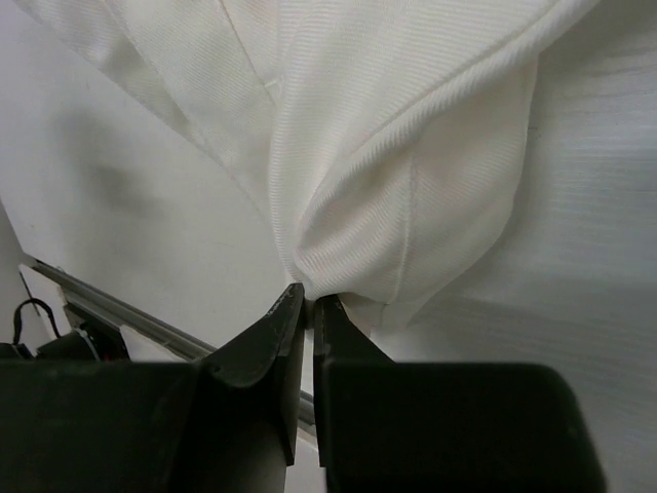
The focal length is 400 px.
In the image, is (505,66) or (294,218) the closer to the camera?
(505,66)

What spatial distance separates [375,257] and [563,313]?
0.219ft

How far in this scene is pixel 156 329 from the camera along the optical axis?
391mm

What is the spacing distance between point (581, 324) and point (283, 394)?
4.07 inches

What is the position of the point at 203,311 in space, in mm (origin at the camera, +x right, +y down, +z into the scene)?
(-96, 45, 308)

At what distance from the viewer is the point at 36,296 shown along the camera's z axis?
687mm

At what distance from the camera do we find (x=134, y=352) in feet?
1.47

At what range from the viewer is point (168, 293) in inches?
13.38

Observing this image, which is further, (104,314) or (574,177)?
(104,314)

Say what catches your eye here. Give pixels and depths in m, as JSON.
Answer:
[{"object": "clothing", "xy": [411, 154], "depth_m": 0.111}]

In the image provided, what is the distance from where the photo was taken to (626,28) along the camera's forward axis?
9.7 centimetres

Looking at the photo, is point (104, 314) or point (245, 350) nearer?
point (245, 350)

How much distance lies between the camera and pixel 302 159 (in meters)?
0.14

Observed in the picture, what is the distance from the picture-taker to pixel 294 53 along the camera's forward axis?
13.0 cm

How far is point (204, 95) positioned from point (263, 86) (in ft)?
0.11

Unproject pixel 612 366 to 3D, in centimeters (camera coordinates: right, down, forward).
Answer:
(9.2, 3.7, 12.8)

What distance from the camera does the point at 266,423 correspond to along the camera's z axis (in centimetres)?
6.2
